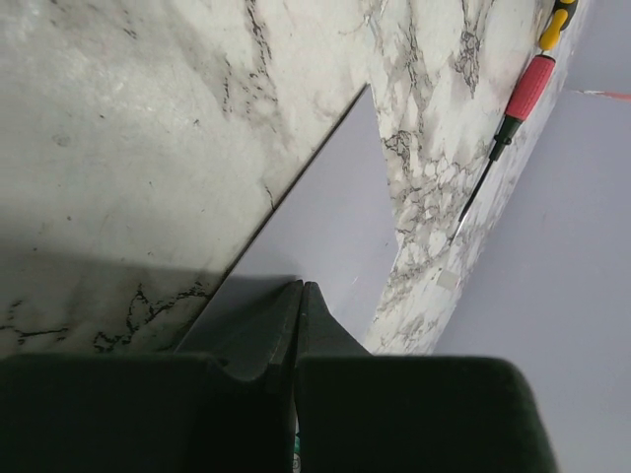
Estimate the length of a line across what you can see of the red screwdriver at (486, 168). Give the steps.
True size ≈ 18.3 cm
Opposite edges: (449, 239), (546, 56)
Size in pixels = √((546 − 449)² + (239 − 56)²) = 207 px
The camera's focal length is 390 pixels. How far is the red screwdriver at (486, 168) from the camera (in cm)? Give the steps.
Depth = focal length × true size / size in pixels = 390 × 18.3 / 207 = 34.5 cm
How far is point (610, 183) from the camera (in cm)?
71.6
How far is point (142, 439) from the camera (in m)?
0.029
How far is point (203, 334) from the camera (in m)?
0.115
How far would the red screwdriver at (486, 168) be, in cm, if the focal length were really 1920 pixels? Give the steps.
Depth = focal length × true size / size in pixels = 1920 × 18.3 / 207 = 169.7 cm
